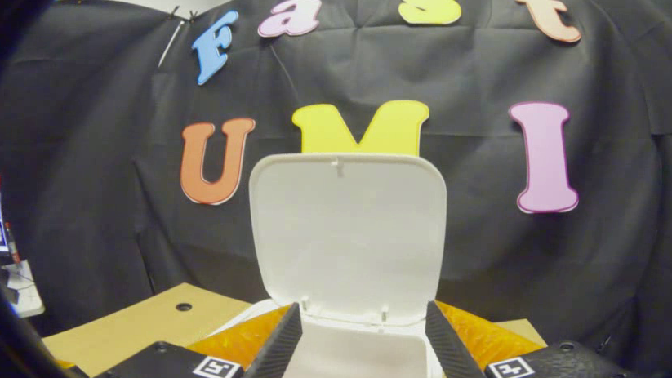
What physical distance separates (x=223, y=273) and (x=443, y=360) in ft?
2.641

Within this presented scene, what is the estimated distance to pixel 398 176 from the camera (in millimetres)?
225

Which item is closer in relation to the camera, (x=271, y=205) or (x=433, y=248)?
(x=433, y=248)

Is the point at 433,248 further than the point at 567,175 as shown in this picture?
No

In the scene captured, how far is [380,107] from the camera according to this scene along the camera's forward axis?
0.609 metres

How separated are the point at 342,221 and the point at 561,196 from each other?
0.524m

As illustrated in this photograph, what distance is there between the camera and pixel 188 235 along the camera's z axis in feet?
2.544

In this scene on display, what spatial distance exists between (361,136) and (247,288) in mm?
606

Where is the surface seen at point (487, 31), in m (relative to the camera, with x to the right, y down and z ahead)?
(0.402, -0.511, 0.503)

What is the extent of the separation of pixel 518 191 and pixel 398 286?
16.92 inches

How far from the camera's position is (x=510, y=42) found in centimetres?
47.5

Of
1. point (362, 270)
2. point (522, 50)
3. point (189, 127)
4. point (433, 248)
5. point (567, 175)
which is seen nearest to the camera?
point (433, 248)

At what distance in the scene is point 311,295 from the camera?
271mm

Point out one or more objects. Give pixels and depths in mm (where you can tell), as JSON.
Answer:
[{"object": "bin", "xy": [347, 372]}, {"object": "lid", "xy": [347, 237], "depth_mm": 246}]

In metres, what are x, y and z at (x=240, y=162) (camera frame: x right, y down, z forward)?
(-0.285, -0.088, 0.732)

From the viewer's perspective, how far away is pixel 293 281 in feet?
0.897

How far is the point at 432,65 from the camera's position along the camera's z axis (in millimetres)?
569

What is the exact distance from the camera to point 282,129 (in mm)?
698
